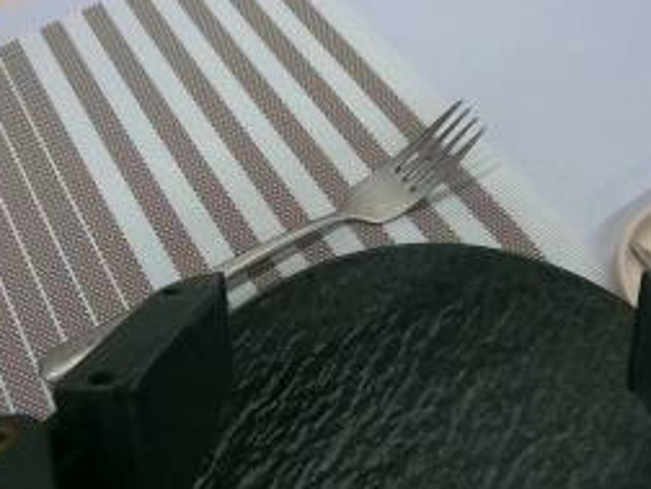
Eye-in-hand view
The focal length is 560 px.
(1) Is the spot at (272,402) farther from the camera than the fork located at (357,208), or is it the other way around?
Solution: The fork located at (357,208) is deeper.
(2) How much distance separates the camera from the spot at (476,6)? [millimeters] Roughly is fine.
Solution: 289 mm from the camera.
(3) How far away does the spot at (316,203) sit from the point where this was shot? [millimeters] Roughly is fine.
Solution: About 243 mm from the camera.
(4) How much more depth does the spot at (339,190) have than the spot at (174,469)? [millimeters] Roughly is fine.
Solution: About 166 mm further away.
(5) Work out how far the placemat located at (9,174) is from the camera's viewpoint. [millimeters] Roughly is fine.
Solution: Close to 267 mm.
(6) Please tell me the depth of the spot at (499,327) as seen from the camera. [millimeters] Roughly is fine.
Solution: I'd say 190 mm.
